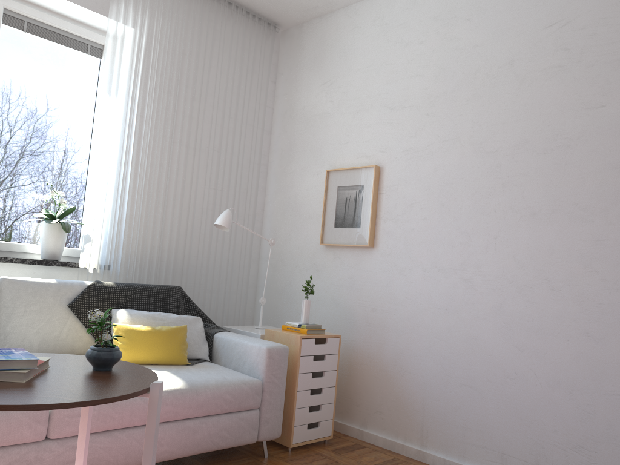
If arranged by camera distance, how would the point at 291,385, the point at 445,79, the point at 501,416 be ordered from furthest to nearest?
the point at 445,79
the point at 291,385
the point at 501,416

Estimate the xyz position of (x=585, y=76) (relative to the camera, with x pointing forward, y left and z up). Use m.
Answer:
(2.63, -1.35, 0.81)

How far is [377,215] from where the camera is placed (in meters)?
3.43

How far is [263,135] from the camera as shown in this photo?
4.09 meters

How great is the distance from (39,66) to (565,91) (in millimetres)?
2994

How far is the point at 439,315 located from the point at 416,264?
13.1 inches

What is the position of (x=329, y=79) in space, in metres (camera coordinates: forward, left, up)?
(3.87, -0.14, 1.17)

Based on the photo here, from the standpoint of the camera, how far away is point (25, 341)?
261 cm

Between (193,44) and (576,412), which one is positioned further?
(193,44)

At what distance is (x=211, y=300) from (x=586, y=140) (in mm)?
2546

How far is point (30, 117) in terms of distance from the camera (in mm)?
3233

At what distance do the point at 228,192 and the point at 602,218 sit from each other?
239 cm

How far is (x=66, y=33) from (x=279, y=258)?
204cm

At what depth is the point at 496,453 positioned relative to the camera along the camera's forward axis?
2.73 m

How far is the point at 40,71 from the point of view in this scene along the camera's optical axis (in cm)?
327

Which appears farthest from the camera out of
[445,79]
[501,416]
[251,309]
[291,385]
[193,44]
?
[251,309]

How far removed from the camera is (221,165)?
12.6ft

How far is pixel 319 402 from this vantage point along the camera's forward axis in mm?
3108

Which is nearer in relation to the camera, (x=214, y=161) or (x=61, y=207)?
(x=61, y=207)

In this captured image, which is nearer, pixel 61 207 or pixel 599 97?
pixel 599 97

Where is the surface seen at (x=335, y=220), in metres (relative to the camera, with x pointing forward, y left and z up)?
(3.62, -0.17, 0.15)

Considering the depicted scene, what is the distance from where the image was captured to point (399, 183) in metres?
3.34

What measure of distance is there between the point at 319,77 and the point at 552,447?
2.80 m
